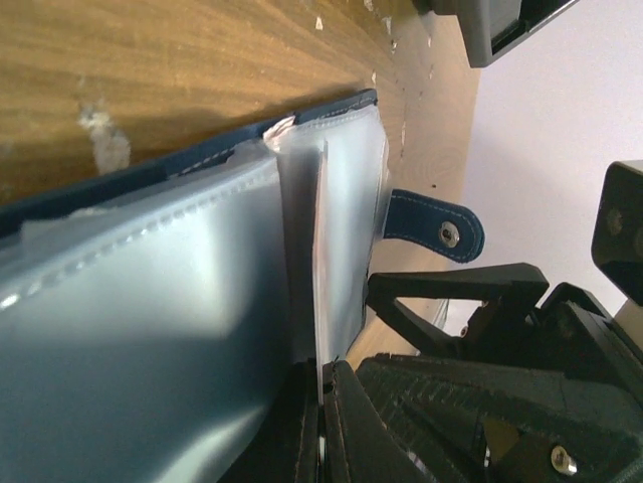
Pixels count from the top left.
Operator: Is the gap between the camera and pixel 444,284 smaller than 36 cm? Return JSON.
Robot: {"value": true}
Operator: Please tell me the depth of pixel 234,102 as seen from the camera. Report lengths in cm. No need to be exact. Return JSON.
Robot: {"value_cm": 8}
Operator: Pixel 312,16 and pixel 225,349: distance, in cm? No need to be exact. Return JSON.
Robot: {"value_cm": 8}
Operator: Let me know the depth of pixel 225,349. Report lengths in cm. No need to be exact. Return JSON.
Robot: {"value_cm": 7}
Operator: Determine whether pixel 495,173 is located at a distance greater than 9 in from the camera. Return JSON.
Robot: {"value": true}
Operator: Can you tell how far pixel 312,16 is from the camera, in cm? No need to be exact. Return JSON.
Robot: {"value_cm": 10}
